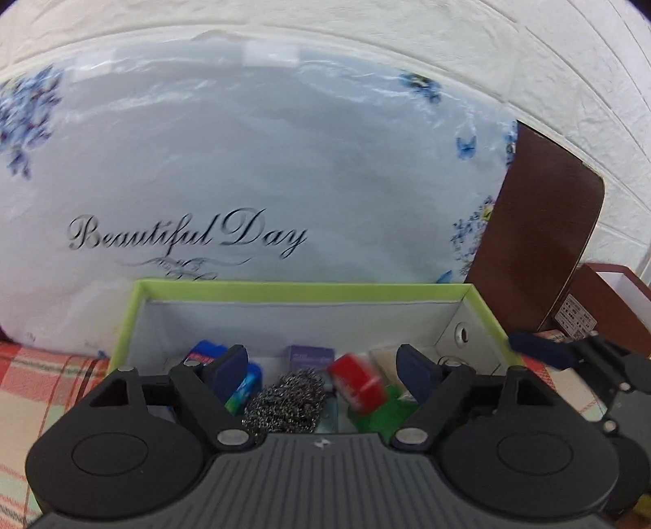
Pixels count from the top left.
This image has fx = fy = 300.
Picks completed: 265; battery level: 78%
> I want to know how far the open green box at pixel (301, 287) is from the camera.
That's 8.7 inches.
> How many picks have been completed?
265 picks
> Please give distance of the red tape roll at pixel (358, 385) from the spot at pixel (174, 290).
Roughly 6.1 inches.
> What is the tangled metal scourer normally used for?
It is normally used for scrubbing stuck-on dirt off pots and pans.
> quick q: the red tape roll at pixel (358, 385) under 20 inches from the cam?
Yes.
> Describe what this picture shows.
A dark gripper is held in front of a white box with a green rim containing a metal scourer and other small items, with a floral plastic sheet and a white brick-patterned wall behind it.
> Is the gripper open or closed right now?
It is open.
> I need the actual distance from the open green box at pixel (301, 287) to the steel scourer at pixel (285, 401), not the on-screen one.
Best guess: 3.3 inches.
